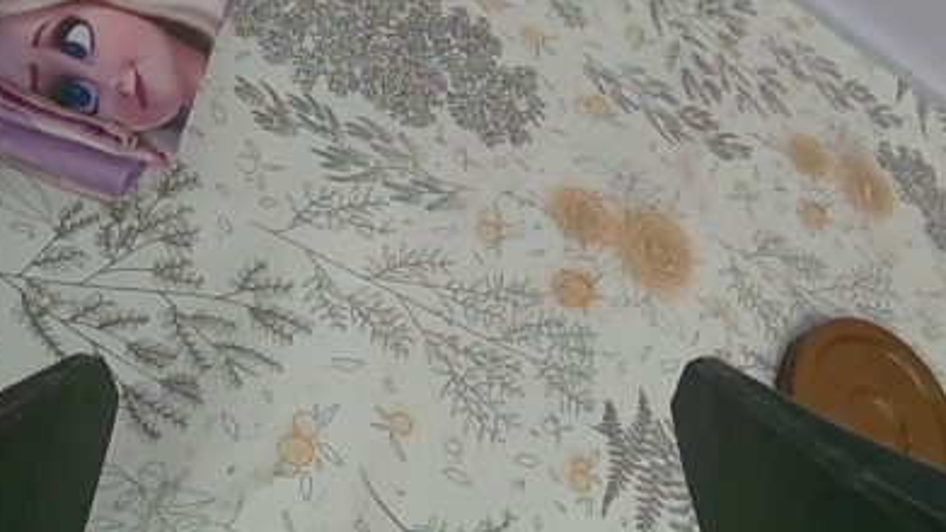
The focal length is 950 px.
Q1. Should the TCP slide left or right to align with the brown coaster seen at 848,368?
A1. Right

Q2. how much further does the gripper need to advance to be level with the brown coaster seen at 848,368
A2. 16.4 cm

